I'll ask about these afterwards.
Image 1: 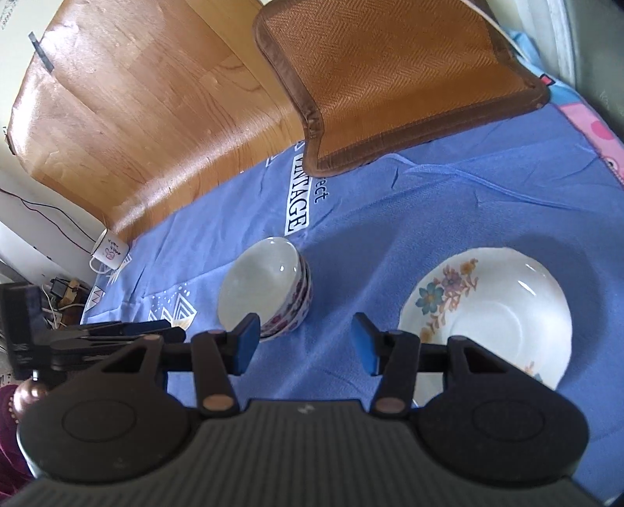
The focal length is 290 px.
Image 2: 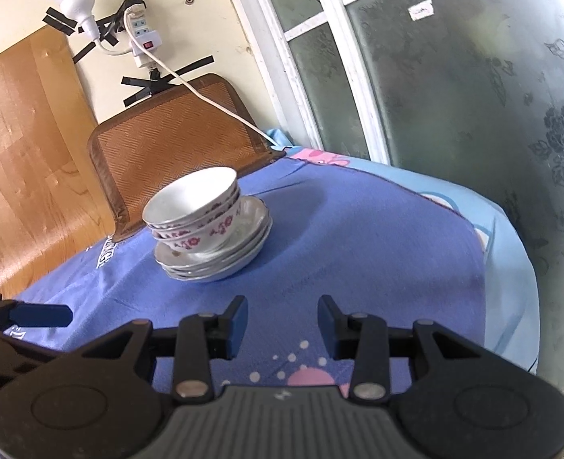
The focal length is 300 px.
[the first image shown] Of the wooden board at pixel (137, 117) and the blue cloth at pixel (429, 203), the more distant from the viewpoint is the wooden board.
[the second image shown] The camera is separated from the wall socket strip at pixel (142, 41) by 48.4 cm.
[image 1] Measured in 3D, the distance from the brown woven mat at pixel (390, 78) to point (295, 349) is 40.9 cm.
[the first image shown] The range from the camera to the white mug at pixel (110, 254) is 64.5 cm.
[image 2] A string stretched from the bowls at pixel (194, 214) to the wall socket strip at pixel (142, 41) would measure 50.9 cm.
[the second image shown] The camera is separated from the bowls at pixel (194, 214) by 22.6 cm.
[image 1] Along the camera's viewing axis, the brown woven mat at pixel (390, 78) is 38.5 cm out.
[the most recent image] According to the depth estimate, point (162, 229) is 23.3 cm from the camera.
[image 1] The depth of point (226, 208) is 47.5 cm.
